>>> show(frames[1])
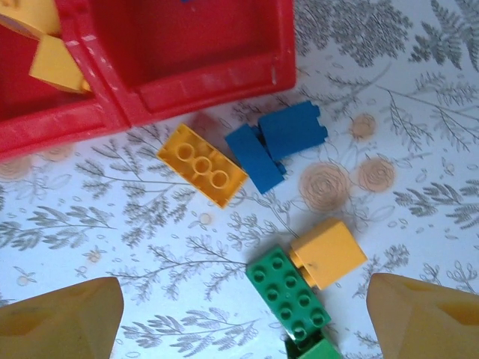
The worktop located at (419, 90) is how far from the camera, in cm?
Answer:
Approx. 22.7 cm
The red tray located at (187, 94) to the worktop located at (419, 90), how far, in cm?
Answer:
Approx. 17.9 cm
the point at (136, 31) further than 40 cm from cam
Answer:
No
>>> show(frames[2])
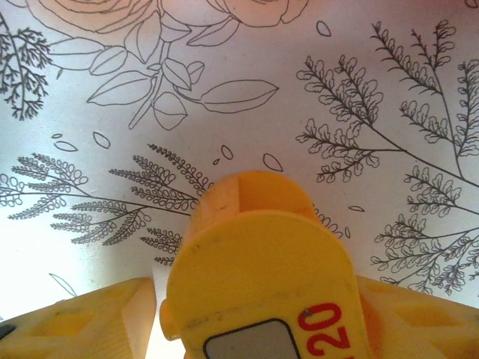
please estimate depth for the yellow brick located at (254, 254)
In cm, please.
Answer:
Approx. 5.6 cm
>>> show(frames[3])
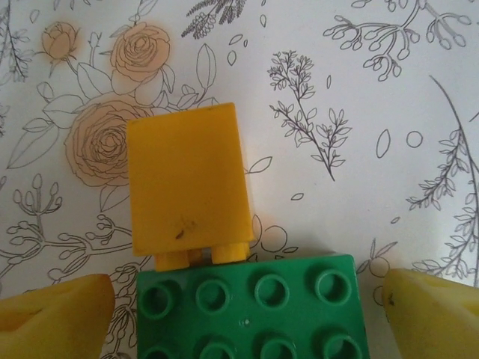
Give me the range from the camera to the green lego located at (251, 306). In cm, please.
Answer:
Approx. 7.9 cm
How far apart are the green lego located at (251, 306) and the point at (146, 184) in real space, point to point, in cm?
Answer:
Approx. 4.4 cm
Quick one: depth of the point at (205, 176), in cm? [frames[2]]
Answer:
Approx. 8.4 cm
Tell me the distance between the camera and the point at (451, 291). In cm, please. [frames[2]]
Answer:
Approx. 9.6 cm
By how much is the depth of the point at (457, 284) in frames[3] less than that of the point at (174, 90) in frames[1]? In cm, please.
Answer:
11.8 cm
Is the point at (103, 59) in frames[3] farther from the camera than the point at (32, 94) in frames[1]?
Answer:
No
